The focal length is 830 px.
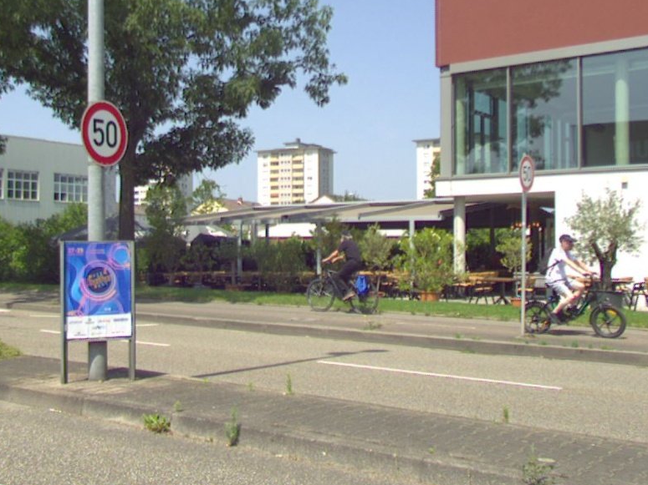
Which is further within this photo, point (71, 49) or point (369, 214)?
point (369, 214)

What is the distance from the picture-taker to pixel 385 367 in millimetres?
10989

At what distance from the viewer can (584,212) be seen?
20865 millimetres

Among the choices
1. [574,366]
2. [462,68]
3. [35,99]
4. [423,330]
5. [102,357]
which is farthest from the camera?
[35,99]

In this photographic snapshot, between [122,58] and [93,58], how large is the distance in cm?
213

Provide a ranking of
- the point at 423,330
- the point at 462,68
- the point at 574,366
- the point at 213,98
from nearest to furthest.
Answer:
1. the point at 574,366
2. the point at 423,330
3. the point at 213,98
4. the point at 462,68

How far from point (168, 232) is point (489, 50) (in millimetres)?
11943

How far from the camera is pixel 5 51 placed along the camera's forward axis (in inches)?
748

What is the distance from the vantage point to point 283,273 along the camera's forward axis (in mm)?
26307

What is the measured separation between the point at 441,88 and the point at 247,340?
48.1ft

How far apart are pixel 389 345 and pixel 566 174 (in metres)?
12.1

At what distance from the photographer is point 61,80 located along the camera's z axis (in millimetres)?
23240

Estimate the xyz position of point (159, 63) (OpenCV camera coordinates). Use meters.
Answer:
(-4.89, -5.16, 24.16)

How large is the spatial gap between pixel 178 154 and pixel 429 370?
1473 cm

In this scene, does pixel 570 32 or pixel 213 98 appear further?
pixel 570 32

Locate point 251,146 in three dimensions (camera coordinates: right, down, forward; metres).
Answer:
(-2.29, -2.92, 25.86)

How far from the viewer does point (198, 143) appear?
78.6 feet

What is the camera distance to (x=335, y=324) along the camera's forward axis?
16581 millimetres

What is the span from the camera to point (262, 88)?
865 inches

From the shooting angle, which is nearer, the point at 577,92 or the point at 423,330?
the point at 423,330

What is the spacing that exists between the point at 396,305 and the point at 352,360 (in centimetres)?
854

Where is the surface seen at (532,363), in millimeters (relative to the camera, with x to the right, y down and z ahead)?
(2959, 1696, 12634)

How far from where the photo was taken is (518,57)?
84.3ft
